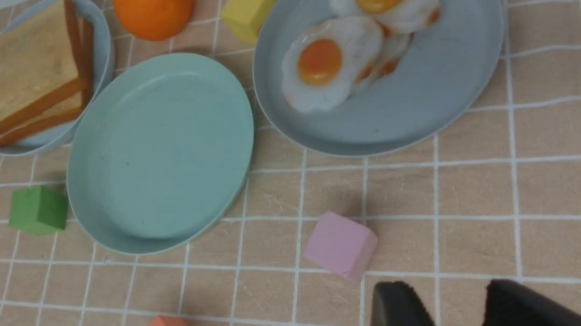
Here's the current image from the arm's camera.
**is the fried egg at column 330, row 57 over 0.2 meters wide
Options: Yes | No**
No

